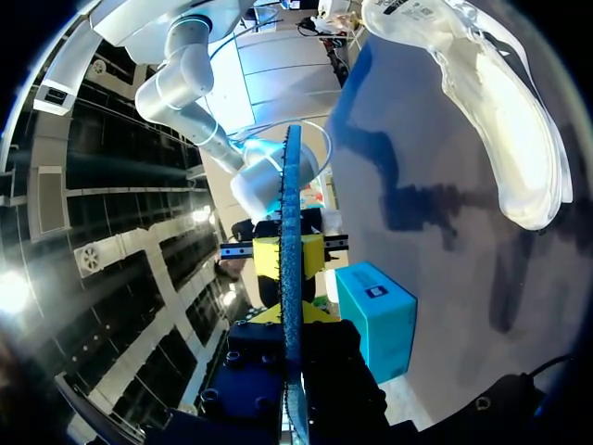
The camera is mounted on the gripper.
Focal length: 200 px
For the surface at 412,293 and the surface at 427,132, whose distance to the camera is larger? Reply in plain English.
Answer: The surface at 412,293 is deeper.
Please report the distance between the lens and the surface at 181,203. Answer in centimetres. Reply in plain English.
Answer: About 550.0cm from the camera.
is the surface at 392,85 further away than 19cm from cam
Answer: Yes
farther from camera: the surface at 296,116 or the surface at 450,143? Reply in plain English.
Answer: The surface at 296,116 is further away.
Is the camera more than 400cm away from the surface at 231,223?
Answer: No
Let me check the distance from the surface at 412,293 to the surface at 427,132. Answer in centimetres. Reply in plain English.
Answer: Close to 37.3cm.
